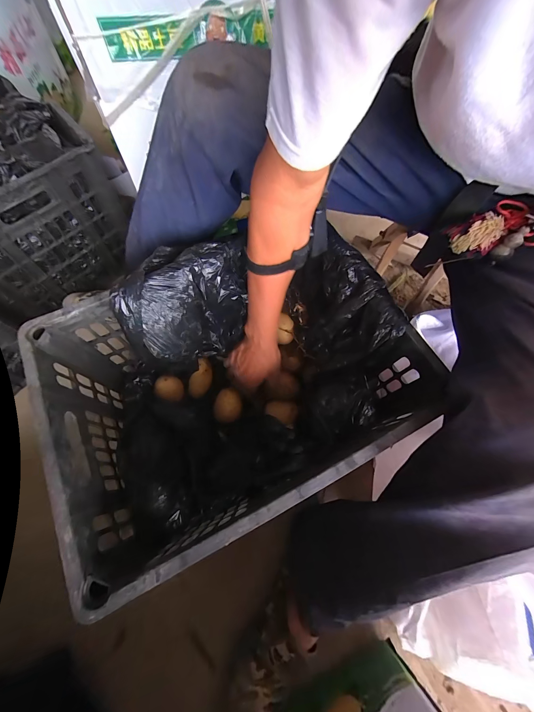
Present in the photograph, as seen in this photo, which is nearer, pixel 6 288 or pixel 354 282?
pixel 354 282

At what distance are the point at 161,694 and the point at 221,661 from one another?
90 millimetres

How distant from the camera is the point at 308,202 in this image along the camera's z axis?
317mm

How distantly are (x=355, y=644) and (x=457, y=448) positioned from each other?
17.08 inches

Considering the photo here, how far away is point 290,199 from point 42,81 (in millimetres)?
1061

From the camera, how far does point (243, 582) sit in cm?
51.3

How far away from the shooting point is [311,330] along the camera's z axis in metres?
0.508

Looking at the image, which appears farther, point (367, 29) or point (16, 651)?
point (16, 651)

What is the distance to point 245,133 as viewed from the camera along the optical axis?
0.350 metres

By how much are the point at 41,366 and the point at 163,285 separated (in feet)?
0.614

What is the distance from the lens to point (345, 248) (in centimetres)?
41.7

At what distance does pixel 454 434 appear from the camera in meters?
0.268

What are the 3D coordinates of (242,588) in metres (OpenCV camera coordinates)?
(-0.047, 0.447, 0.506)

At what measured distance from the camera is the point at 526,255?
11.41 inches

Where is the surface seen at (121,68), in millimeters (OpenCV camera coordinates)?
(-235, -464, 426)

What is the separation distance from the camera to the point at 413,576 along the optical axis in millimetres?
277

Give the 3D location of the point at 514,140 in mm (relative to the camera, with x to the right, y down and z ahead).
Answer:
(187, -163, 201)

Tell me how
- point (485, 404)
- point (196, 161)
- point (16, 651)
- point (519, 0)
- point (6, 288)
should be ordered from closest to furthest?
1. point (519, 0)
2. point (485, 404)
3. point (196, 161)
4. point (16, 651)
5. point (6, 288)

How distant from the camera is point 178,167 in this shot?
0.400 metres

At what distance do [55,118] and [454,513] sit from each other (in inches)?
36.58

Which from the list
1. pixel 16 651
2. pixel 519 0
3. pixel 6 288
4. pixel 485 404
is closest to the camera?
pixel 519 0

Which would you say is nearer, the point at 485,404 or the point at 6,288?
the point at 485,404

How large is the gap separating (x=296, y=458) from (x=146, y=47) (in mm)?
677
